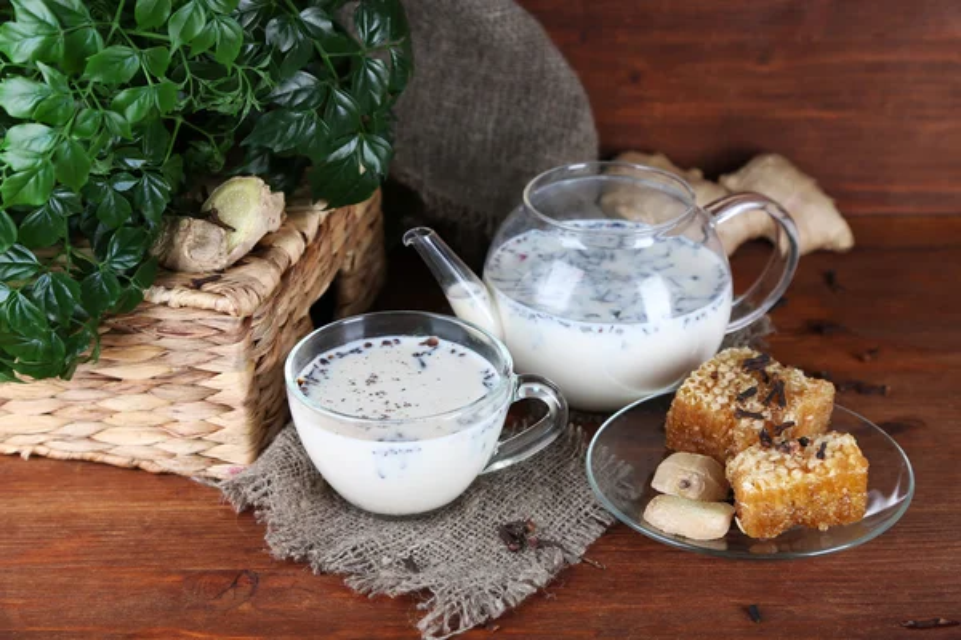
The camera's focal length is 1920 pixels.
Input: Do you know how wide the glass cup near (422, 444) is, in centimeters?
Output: 8.6cm
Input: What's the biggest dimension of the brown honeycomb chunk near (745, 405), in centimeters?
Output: 7.5cm
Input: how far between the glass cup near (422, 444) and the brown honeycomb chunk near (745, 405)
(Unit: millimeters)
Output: 150mm
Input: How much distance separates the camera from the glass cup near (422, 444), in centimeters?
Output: 81.8cm
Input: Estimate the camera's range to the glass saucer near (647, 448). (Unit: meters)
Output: 0.887m
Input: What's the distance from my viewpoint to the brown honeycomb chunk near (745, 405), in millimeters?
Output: 858mm
